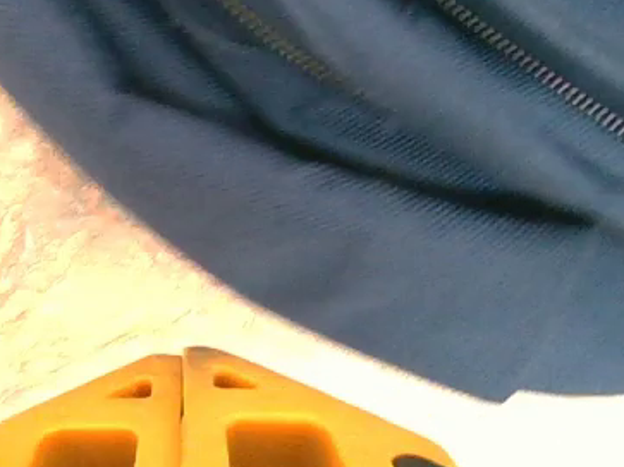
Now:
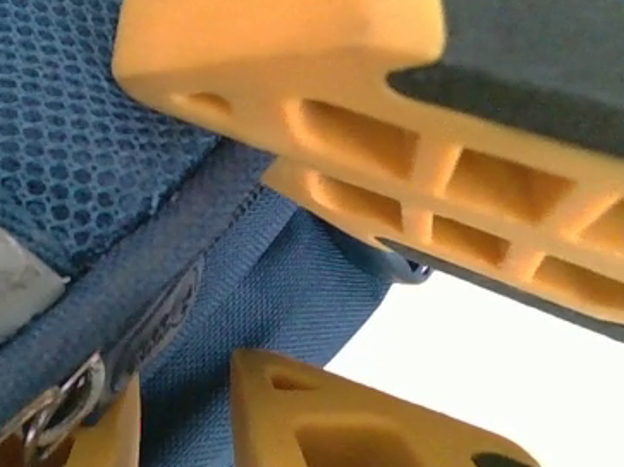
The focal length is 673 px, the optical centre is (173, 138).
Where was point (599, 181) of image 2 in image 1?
out of view
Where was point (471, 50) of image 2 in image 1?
out of view
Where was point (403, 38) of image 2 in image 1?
out of view
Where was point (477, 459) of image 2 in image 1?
on the gripper
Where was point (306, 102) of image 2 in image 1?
out of view
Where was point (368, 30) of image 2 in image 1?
out of view
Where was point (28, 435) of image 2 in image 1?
on the gripper
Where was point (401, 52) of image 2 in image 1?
out of view
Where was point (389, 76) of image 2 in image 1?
out of view
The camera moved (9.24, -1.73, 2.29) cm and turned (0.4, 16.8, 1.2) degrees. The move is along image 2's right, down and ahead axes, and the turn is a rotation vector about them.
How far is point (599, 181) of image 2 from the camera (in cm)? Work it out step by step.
Same point in image 1: out of view, so can't triangulate
Depth by eye ≈ 4.1 cm
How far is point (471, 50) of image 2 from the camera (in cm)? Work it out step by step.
Same point in image 1: out of view, so can't triangulate
Depth by eye ≈ 4.1 cm
